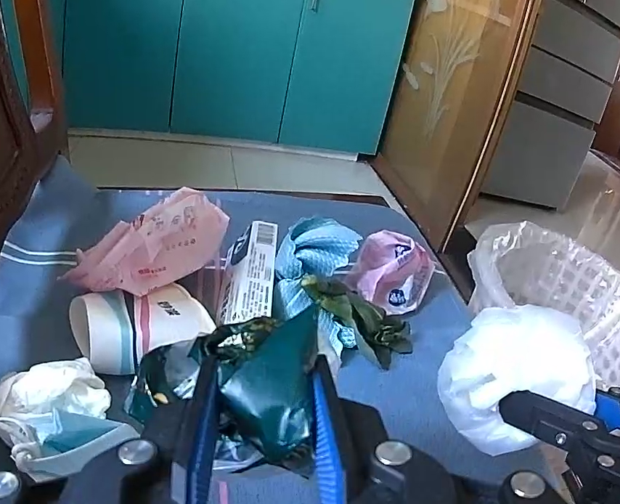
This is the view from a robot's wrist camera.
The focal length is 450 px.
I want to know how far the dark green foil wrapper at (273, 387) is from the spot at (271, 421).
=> 0.9 centimeters.
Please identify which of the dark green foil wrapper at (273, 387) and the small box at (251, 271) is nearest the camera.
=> The dark green foil wrapper.
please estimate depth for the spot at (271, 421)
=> 10.0 centimeters.
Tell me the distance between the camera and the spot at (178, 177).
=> 140.0 centimeters.
